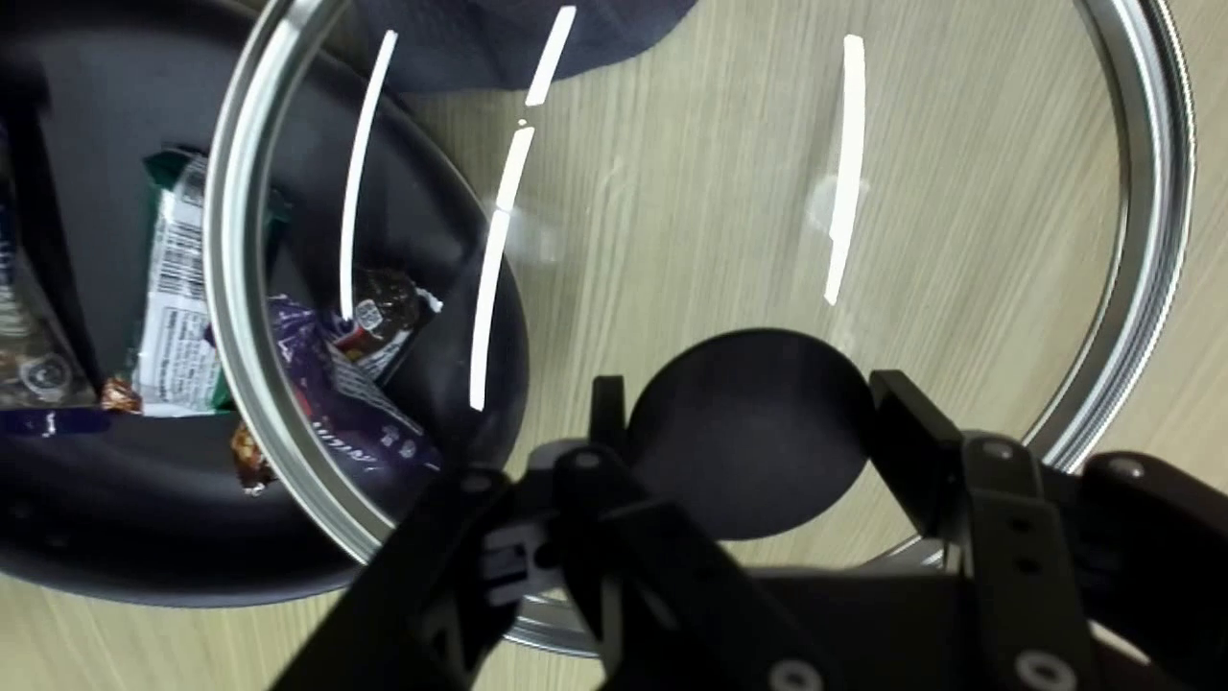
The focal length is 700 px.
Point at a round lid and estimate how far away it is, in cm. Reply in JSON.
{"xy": [880, 178], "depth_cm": 33.5}
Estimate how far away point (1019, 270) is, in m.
0.376
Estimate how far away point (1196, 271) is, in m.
0.395
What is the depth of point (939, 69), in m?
0.311
